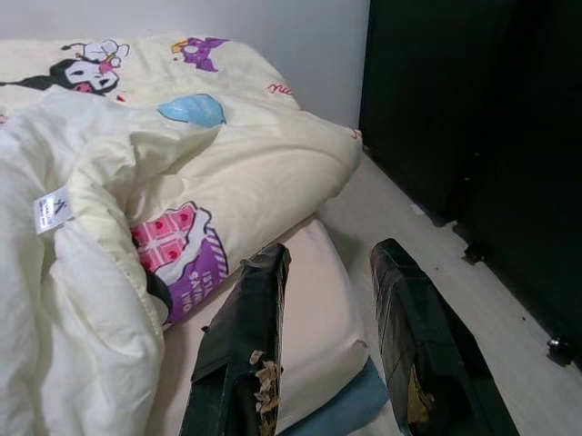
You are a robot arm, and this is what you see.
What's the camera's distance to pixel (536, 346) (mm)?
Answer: about 836 millimeters
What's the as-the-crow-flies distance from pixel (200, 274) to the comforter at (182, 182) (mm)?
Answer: about 118 millimeters
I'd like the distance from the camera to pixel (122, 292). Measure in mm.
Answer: about 314 millimeters
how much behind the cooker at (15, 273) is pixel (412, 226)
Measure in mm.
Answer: no cooker visible
